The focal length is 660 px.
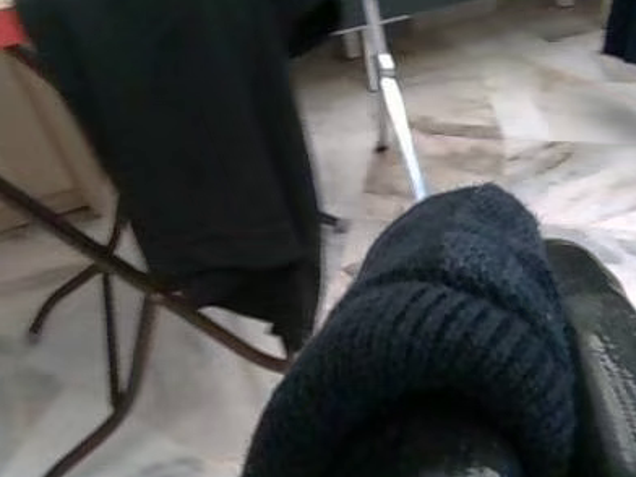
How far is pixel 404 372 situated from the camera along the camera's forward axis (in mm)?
57

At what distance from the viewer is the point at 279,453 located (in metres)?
0.063

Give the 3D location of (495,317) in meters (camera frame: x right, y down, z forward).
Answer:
(0.016, 0.007, 0.056)

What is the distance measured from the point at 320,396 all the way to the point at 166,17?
318 mm

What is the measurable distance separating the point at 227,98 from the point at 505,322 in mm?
328

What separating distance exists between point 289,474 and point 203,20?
31.6 centimetres

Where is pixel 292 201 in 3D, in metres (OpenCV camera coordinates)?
(-0.015, -0.022, 0.416)

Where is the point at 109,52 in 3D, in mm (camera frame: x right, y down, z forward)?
(-105, -94, 353)

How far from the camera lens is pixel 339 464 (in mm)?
59

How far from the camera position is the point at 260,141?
0.385 metres

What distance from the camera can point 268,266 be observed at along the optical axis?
1.439 feet

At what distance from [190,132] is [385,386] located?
13.24 inches

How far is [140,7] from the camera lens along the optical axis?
0.342 meters

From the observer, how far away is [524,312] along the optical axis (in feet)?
0.191

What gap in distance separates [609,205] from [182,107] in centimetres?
110.8

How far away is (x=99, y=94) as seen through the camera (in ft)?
1.203

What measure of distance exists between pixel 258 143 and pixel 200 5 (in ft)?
0.259

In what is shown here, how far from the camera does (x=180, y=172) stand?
39.2cm
